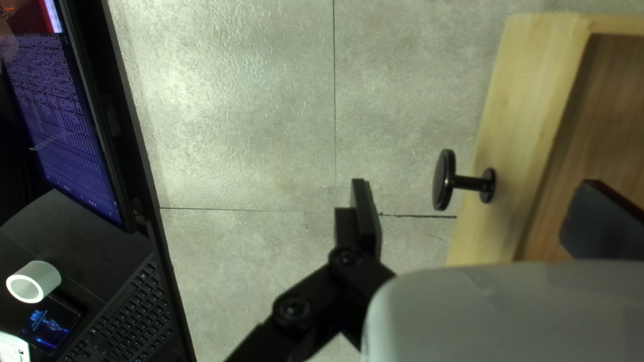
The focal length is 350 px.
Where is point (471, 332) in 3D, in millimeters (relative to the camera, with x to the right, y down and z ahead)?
(28, 28, 67)

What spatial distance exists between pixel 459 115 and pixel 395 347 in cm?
24.5

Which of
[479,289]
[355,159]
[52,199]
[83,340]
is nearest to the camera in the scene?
[479,289]

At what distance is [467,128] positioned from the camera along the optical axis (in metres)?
0.28

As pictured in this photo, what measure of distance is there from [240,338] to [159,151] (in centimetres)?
22.7

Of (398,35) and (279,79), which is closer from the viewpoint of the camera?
(398,35)

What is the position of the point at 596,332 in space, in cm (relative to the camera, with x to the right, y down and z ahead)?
(5.0, 2.7, 6.5)

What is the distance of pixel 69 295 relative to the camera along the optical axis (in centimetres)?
66.7

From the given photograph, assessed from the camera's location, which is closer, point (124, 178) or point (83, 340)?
point (124, 178)

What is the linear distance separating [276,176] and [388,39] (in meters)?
0.14

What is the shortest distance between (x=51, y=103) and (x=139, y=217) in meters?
0.13

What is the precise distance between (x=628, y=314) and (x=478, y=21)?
0.765ft

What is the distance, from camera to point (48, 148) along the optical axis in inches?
15.46

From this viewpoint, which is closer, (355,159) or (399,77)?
(399,77)

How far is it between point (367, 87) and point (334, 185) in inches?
3.45

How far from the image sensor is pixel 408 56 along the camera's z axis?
264mm

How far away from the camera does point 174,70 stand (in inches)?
11.31

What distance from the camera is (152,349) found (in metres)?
0.67

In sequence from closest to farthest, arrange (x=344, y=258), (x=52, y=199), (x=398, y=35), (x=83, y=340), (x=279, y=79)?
(x=344, y=258), (x=398, y=35), (x=279, y=79), (x=52, y=199), (x=83, y=340)

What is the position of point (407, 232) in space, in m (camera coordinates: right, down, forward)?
(0.078, 0.046, 0.325)

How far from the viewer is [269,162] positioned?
0.31m

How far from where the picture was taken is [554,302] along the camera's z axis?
71 mm

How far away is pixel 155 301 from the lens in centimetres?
62.0
